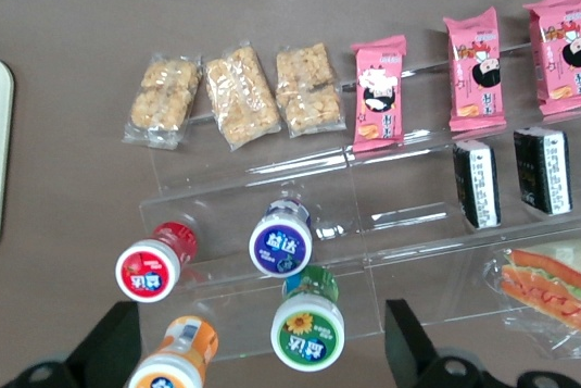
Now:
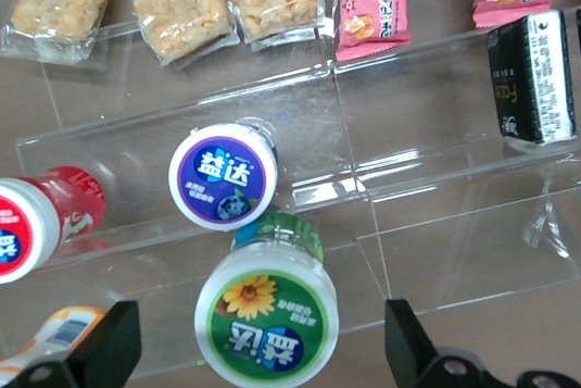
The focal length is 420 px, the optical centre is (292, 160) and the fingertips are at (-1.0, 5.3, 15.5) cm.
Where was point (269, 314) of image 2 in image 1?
[309, 332]
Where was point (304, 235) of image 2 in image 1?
[327, 282]
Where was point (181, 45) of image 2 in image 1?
[246, 137]
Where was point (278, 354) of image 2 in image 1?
[313, 352]
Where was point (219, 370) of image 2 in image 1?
[283, 359]
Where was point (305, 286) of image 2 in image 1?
[327, 319]
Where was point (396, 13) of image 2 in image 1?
[394, 123]
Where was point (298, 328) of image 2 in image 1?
[323, 340]
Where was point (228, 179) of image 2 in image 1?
[284, 249]
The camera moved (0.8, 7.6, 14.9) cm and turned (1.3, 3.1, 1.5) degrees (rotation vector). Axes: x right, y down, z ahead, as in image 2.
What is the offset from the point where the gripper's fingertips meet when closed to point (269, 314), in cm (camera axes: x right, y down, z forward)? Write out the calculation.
Same point in image 1: (309, 332)
Lens distortion: small
Corrected for the turn = (309, 332) rotated by (-1.3, -3.1, -1.5) degrees = (291, 343)
Shift in y = 343 − 314 = 29 px
Pixels from centre = 343 − 160 = 183 px
Depth = (focal length × move down − pixels from centre × move ahead) ÷ shift = (420 × 7.6 − 183 × 14.9) ÷ 29 = (3192 − 2726.7) ÷ 29 = 465.3 ÷ 29 = 16.0 cm
Right of the camera = (x − centre x) × depth ÷ focal length = (269 − 292) × 16.0 ÷ 420 = -0.9 cm
Down from the camera = (y − centre y) × depth ÷ focal length = (314 − 160) × 16.0 ÷ 420 = 5.9 cm
Offset = (right, down, depth) − fingertips = (-0.9, 5.9, 16.0) − (-1.0, 5.3, 15.5) = (0.1, 0.6, 0.5) cm
Between the fingers? yes
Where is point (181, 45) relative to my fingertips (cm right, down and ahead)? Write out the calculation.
Same point in image 1: (246, 137)
Lens distortion: small
Corrected for the turn = (246, 137) rotated by (-1.3, -3.1, -1.5) degrees = (222, 148)
Shift in y = 148 − 45 = 103 px
Pixels from centre = 148 − 160 = -12 px
Depth = (focal length × move down − pixels from centre × move ahead) ÷ shift = (420 × 7.6 − (-12) × 14.9) ÷ 103 = (3192 − (-178.8)) ÷ 103 = 3370.8 ÷ 103 = 32.7 cm
Right of the camera = (x − centre x) × depth ÷ focal length = (181 − 292) × 32.7 ÷ 420 = -8.6 cm
Down from the camera = (y − centre y) × depth ÷ focal length = (45 − 160) × 32.7 ÷ 420 = -9.0 cm
Offset = (right, down, depth) − fingertips = (-8.6, -9.0, 32.7) − (-1.0, 5.3, 15.5) = (-7.6, -14.3, 17.2) cm
Between the fingers? no
